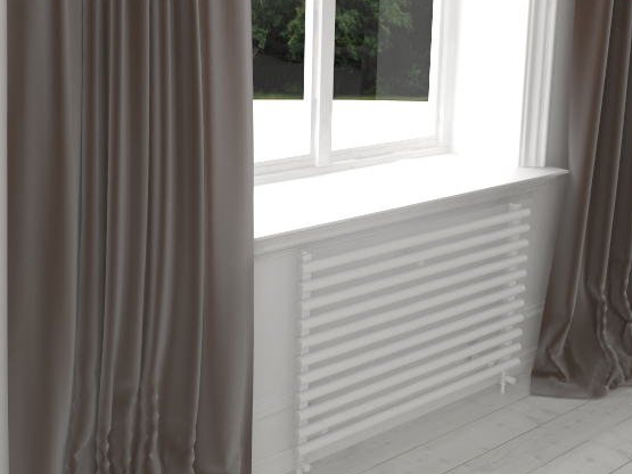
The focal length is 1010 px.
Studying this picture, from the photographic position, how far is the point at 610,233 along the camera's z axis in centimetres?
319

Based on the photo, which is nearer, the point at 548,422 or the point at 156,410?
the point at 156,410

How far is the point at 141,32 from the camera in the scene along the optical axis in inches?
77.0

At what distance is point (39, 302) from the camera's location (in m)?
2.00

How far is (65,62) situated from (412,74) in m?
1.53

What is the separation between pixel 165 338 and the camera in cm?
220

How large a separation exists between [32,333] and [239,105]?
62 cm

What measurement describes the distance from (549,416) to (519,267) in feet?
1.57

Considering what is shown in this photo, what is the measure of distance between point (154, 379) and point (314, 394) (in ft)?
1.64

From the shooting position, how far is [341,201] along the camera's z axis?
2667 millimetres

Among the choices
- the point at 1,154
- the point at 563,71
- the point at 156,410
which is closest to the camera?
the point at 1,154

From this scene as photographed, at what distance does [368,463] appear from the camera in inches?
107

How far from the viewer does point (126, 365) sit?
2142mm

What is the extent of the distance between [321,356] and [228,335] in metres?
0.36

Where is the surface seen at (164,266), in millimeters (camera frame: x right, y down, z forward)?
(-311, 58, 2109)

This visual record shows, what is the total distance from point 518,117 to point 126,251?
149cm

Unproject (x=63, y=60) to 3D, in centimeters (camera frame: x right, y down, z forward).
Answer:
(-47, -32, 187)

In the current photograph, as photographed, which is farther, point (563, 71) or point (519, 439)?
point (563, 71)

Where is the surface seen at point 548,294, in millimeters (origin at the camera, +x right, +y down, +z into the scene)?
(742, 184, 3207)

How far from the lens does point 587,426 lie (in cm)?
294

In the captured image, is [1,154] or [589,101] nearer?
[1,154]

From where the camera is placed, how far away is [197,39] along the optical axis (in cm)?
202

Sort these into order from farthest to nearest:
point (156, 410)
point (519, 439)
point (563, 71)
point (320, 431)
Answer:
1. point (563, 71)
2. point (519, 439)
3. point (320, 431)
4. point (156, 410)
